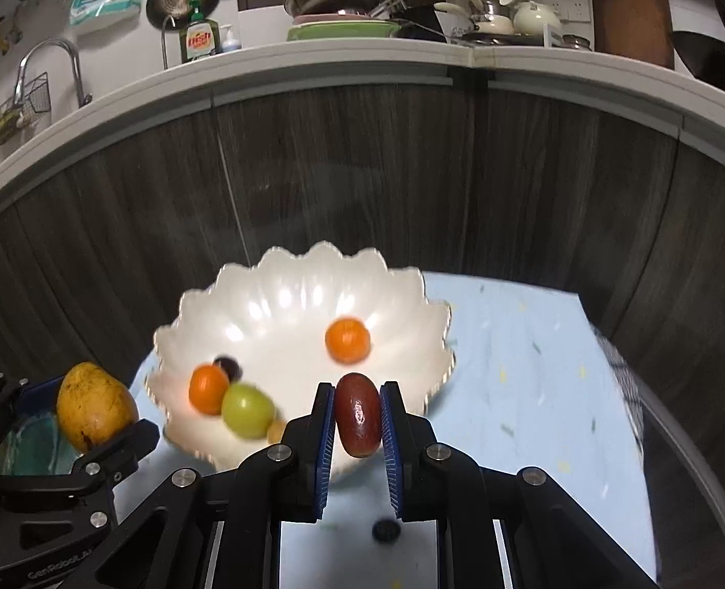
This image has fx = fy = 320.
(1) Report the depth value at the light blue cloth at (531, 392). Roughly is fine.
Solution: I'd say 27 centimetres.
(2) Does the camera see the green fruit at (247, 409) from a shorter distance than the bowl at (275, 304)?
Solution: yes
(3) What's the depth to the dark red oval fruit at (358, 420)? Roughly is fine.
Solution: It's about 10 centimetres away.
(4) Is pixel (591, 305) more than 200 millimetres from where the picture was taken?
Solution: yes
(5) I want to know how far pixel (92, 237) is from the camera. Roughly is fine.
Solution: Somewhere near 37 centimetres.
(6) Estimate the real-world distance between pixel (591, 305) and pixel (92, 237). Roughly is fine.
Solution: I'd say 78 centimetres.
